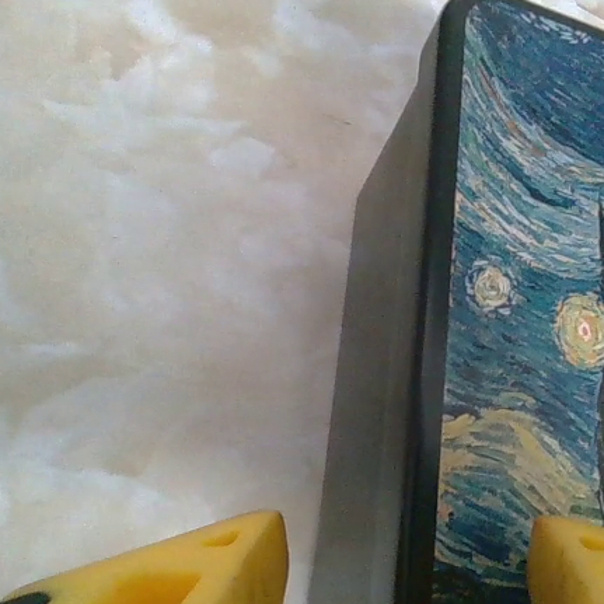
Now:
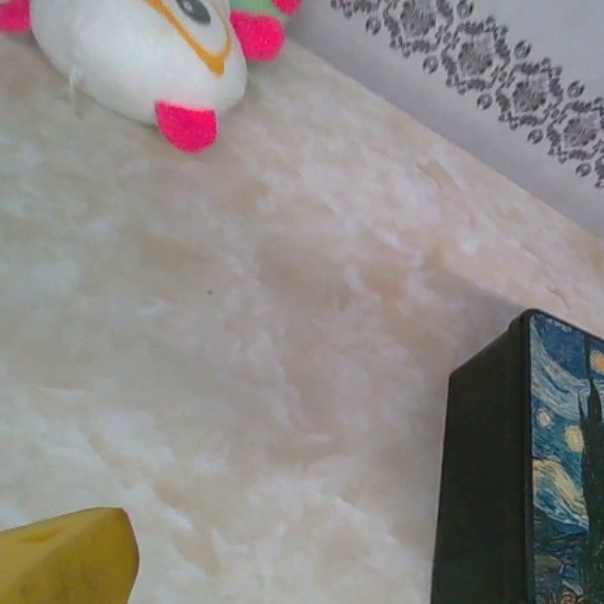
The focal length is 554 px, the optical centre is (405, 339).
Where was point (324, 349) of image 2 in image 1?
[71, 165]
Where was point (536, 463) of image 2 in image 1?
[455, 427]
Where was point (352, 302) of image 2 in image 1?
[141, 59]
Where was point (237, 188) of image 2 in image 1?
out of view
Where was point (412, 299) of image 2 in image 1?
[285, 42]
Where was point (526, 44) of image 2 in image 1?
out of view
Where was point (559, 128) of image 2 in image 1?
out of view
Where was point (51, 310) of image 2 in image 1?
out of view
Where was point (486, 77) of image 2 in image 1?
out of view
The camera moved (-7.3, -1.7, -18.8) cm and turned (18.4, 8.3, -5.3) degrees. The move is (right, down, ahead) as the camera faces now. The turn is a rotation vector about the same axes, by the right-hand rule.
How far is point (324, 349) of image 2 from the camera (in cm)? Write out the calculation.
In image 1: (71, 165)
Lens distortion: small
Without the rotation = (71, 165) rotated by (-18.4, -8.3, 5.3) degrees = (-15, 306)
Parallax in x = -15 − 324 = -339 px
Pixels from centre = -15 − 405 = -420 px
Depth = (focal length × move right − pixels from centre × move ahead) ÷ parallax = (554 × (-7.3) − (-420) × (-18.8)) ÷ (-339) = (-4044.2 − 7896) ÷ (-339) = -11940.2 ÷ (-339) = 35.2 cm
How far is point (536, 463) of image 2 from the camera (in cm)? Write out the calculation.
In image 1: (455, 427)
Lens distortion: small
Without the rotation = (455, 427) rotated by (-18.4, -8.3, 5.3) degrees = (357, 627)
Parallax in x = 357 − 536 = -179 px
Pixels from centre = 357 − 405 = -48 px
Depth = (focal length × move right − pixels from centre × move ahead) ÷ parallax = (554 × (-7.3) − (-48) × (-18.8)) ÷ (-179) = (-4044.2 − 902.4) ÷ (-179) = -4946.6 ÷ (-179) = 27.6 cm
